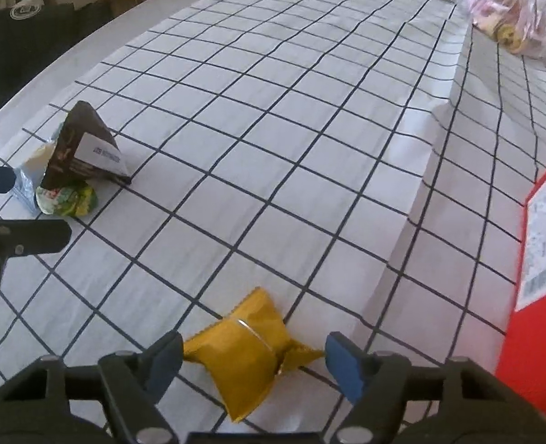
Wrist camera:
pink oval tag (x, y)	Pink oval tag not found.
more distant of the spot at pixel <435, 240> / the yellow packet	The spot at pixel <435, 240>.
